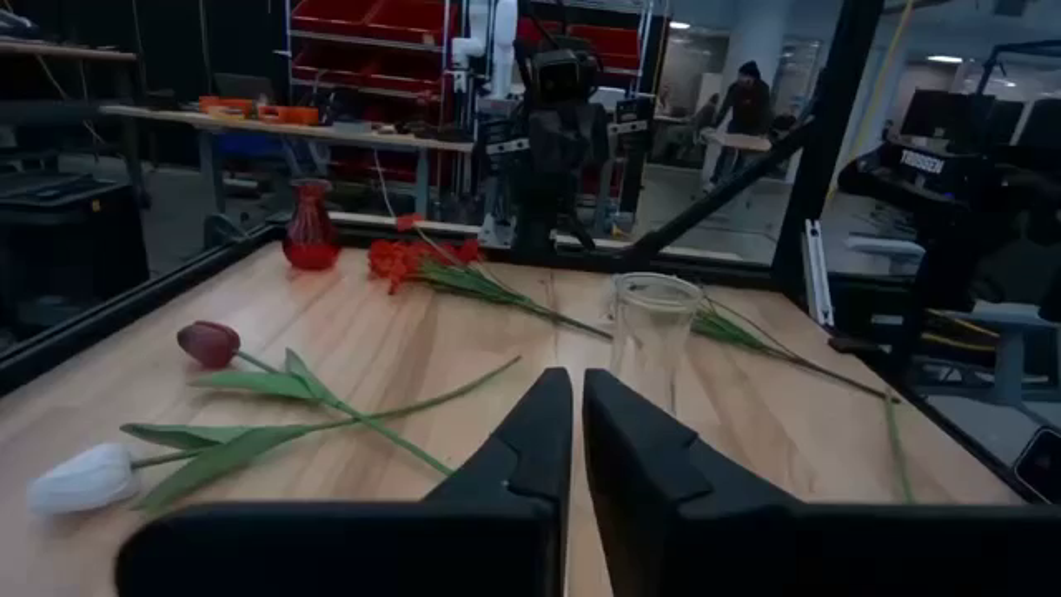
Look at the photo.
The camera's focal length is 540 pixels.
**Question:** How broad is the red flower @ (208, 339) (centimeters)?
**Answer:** It's about 3.0 cm across.

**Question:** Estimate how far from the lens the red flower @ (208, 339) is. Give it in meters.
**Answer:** 0.426 m from the camera.

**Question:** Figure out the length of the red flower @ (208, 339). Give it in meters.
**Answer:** That's around 0.043 m.

